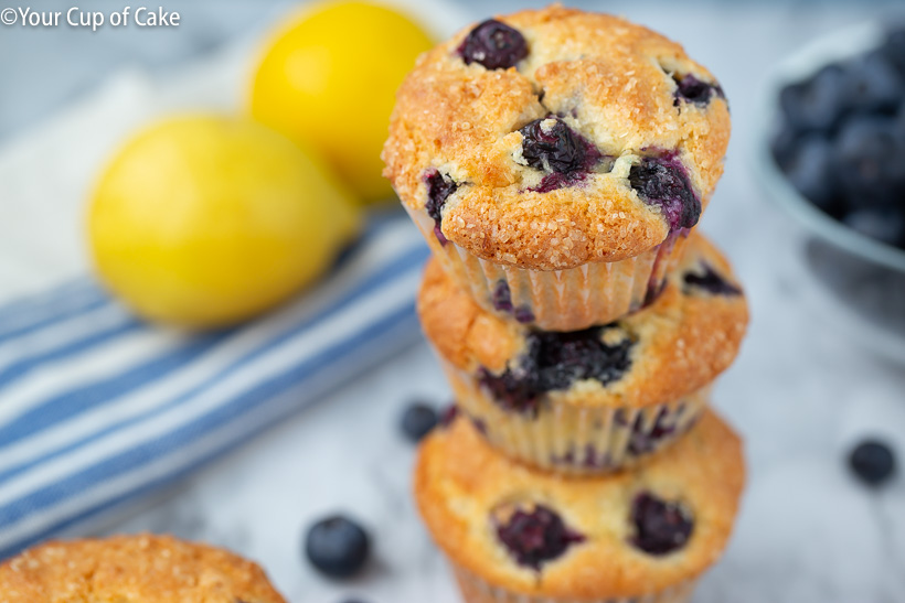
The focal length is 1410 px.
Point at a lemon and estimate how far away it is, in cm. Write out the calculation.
Location: (214, 219)
Opposite edges: (88, 233), (355, 206)
Apparent span = √((355 − 88)² + (233 − 206)²) = 268 px
Real span ≈ 8.5 cm
Depth = focal length × real span / apparent span = 1410 × 8.5 / 268 = 44.7 cm
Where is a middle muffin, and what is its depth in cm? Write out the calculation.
Location: (591, 368)
Opposite edges: (454, 386), (738, 346)
Apparent span = √((738 − 454)² + (386 − 346)²) = 287 px
Real span ≈ 6.7 cm
Depth = focal length × real span / apparent span = 1410 × 6.7 / 287 = 32.9 cm
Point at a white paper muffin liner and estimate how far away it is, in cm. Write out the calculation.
Location: (557, 286)
Opposite edges: (447, 272), (659, 290)
Apparent span = √((659 − 447)² + (290 − 272)²) = 213 px
Real span ≈ 4.6 cm
Depth = focal length × real span / apparent span = 1410 × 4.6 / 213 = 30.5 cm
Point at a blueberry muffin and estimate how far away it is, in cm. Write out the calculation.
Location: (559, 161)
Opposite edges: (386, 164), (721, 158)
Apparent span = √((721 − 386)² + (164 − 158)²) = 335 px
Real span ≈ 7.0 cm
Depth = focal length × real span / apparent span = 1410 × 7.0 / 335 = 29.5 cm
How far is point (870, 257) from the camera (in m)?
0.422
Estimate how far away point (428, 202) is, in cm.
29.4
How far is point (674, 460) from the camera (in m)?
0.358
